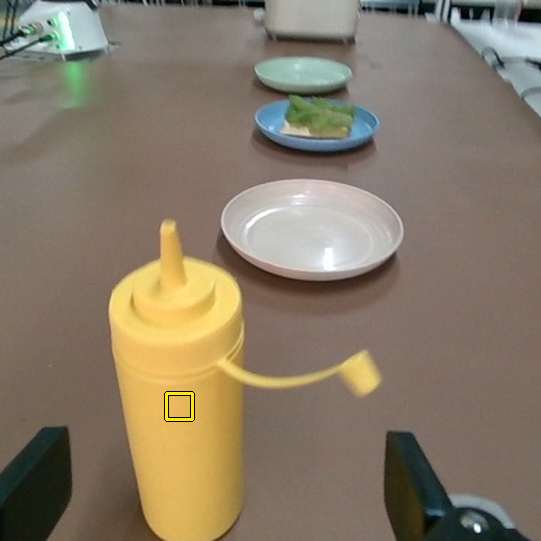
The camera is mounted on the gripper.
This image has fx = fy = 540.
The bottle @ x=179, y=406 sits 0.078 meters from the gripper's fingertips.
